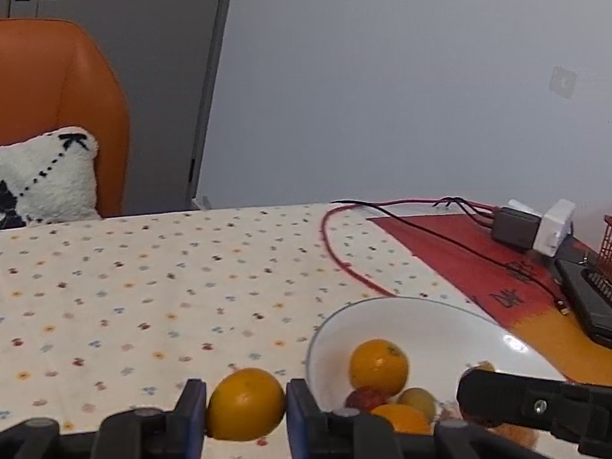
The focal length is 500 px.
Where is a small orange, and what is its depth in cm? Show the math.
Location: (378, 365)
Edges: (350, 359), (408, 372)
Size in the image = sqrt((408 - 350)^2 + (372 - 359)^2) = 59 px
Actual size ≈ 3.7 cm
Distance from the camera = focal length * actual size / size in the image = 500 * 3.7 / 59 = 31.4 cm
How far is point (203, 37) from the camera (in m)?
1.735
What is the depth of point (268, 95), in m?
1.558
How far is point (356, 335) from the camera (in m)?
0.324
